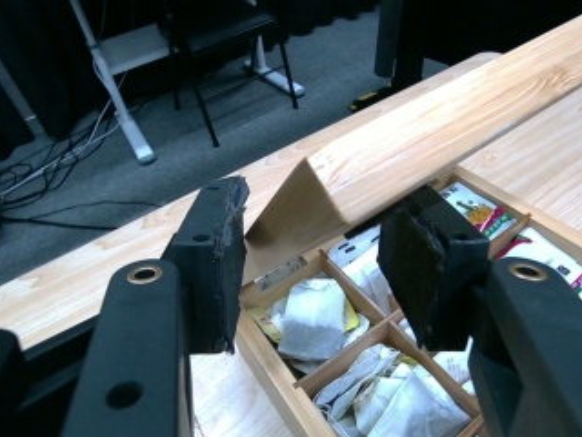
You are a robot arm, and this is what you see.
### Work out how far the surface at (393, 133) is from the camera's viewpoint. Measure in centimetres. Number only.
7.7

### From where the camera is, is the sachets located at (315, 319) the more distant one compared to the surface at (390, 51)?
Nope.

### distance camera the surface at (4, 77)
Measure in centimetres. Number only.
177.1

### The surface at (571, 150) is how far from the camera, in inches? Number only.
17.6

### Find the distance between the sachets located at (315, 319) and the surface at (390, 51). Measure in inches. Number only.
50.6

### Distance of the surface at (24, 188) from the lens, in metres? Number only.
1.657

